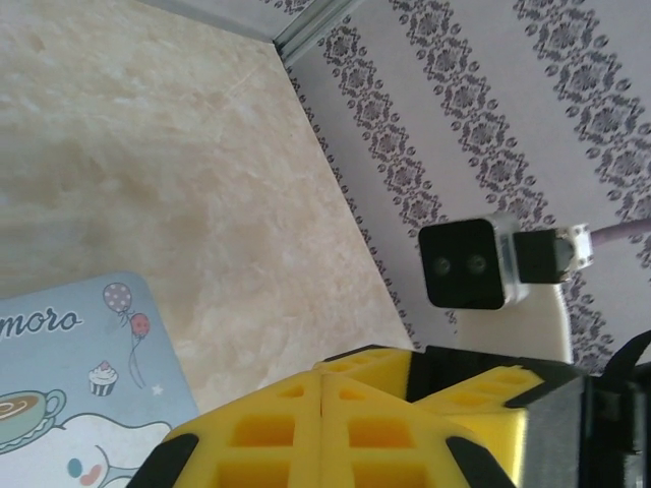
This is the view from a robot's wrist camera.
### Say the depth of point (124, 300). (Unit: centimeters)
About 22.2 centimeters

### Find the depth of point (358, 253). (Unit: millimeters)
About 589 millimeters

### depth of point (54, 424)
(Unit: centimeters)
About 17.7 centimeters

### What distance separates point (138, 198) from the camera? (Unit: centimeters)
About 34.2 centimeters

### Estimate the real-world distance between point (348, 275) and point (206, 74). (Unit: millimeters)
About 308 millimeters

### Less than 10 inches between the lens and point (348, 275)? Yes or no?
No

